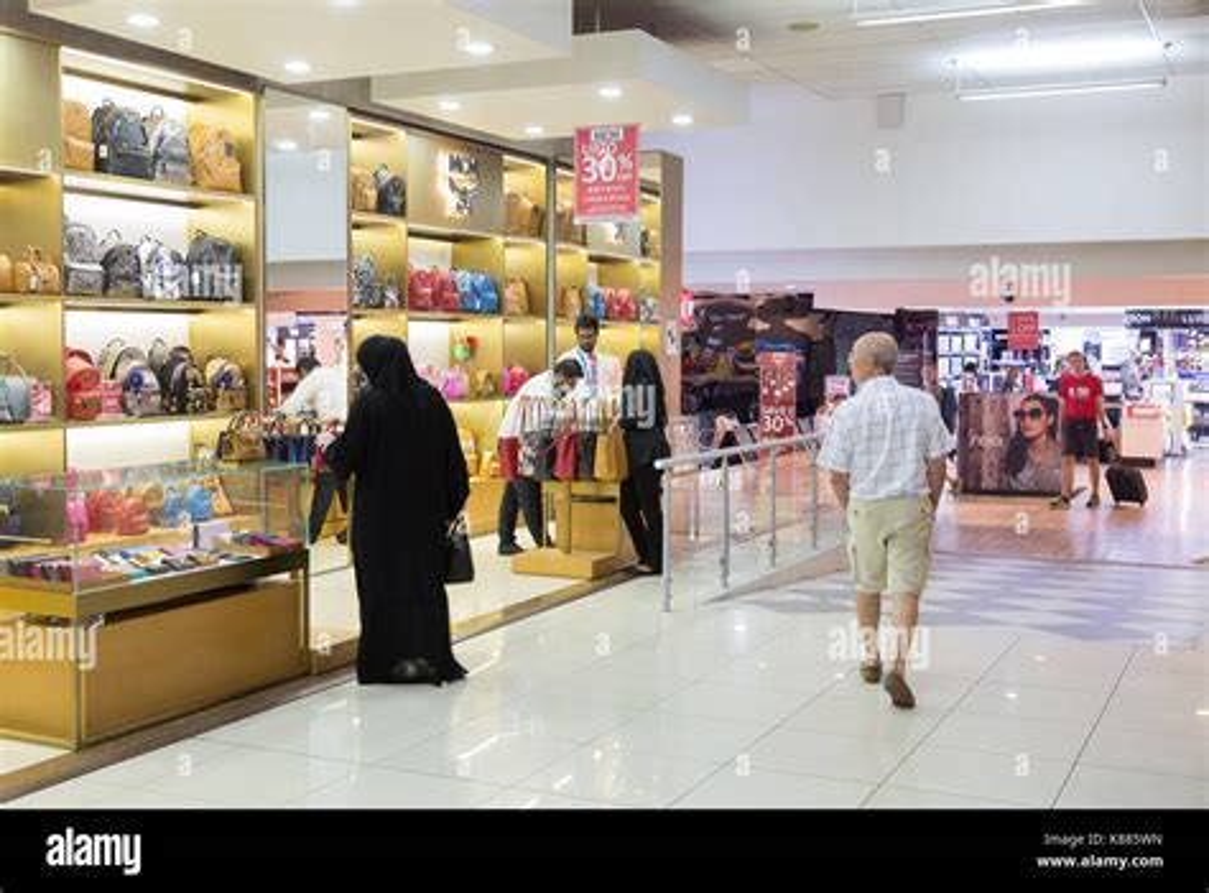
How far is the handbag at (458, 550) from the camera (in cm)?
581.6
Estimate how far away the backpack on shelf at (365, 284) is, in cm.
893.8
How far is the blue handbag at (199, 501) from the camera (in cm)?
539.8
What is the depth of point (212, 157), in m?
7.434
